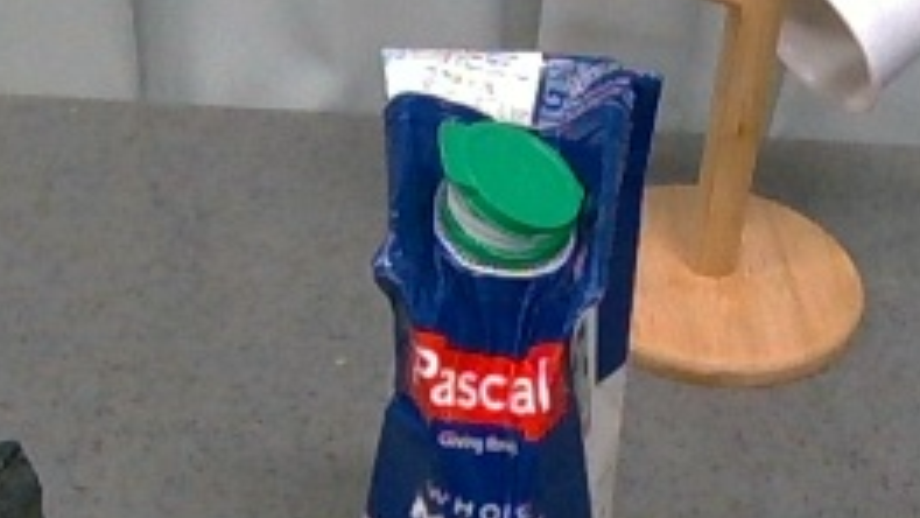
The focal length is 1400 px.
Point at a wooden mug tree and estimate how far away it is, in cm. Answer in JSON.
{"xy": [746, 299], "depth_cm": 58.0}
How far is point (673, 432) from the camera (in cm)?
52.7
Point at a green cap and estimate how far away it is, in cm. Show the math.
Location: (512, 194)
Edge pixels: (442, 194), (582, 194)
Size in the image = 582 − 442 = 140 px
Physical size ≈ 3.0 cm
Depth = focal length × physical size / size in the image = 1400 × 3.0 / 140 = 30.0 cm
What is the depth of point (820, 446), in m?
0.524
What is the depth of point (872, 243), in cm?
64.3
